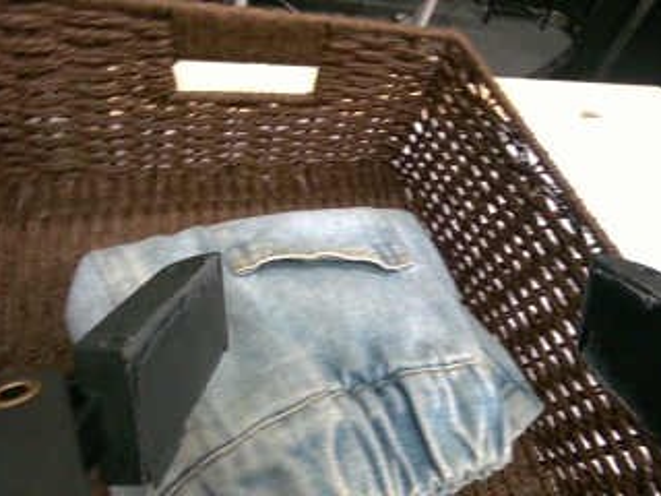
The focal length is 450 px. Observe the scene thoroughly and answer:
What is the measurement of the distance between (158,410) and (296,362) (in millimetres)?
103

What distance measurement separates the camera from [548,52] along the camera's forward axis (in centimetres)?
218.3

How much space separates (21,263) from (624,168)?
0.543m

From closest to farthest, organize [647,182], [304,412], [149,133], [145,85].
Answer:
1. [304,412]
2. [145,85]
3. [149,133]
4. [647,182]

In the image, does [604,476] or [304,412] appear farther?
[604,476]

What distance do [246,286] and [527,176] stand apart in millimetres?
156

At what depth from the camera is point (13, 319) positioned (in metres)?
0.227

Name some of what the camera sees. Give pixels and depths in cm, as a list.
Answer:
- jeans (339, 342): 18.9 cm

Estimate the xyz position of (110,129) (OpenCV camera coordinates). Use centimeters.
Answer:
(-12.2, -6.6, 25.6)

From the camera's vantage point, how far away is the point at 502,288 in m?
0.258

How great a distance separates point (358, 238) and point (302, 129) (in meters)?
0.099

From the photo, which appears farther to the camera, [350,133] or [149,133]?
[350,133]

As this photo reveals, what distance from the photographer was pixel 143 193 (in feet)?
0.934

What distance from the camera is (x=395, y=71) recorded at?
0.925 feet

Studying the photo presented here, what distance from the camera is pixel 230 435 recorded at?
0.492 ft

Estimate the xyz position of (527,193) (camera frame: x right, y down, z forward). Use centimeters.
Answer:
(10.6, -2.9, 23.3)

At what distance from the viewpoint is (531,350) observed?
0.795ft

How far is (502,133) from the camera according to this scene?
245 mm
